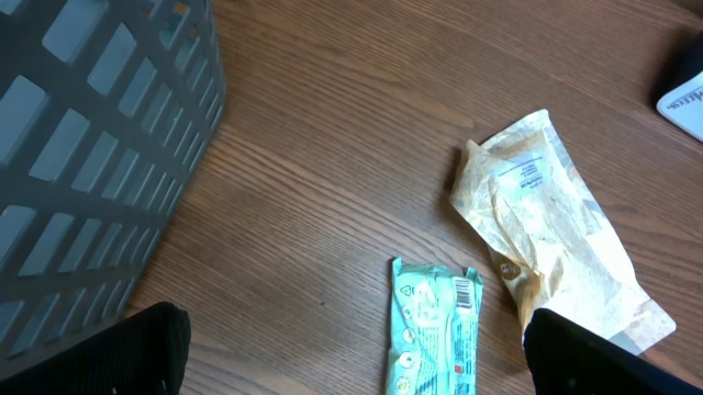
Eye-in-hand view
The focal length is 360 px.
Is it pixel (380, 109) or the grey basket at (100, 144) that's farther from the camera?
pixel (380, 109)
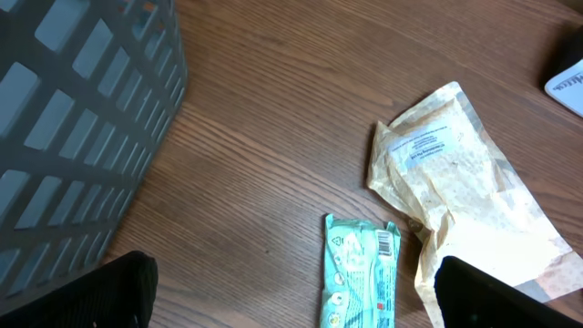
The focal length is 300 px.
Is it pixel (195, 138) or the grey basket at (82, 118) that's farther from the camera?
pixel (195, 138)
